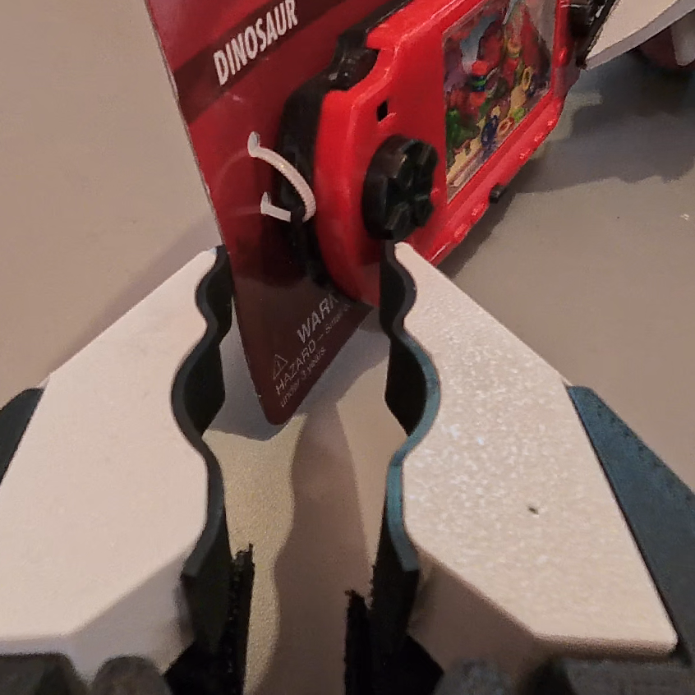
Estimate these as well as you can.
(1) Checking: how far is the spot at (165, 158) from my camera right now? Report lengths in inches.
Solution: 8.4
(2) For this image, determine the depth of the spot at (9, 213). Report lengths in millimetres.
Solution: 186
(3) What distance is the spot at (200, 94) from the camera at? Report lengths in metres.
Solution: 0.113
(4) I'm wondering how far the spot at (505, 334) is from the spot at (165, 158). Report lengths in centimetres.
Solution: 15.0
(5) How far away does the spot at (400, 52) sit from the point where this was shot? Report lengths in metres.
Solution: 0.134
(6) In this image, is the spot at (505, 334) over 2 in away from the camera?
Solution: Yes.
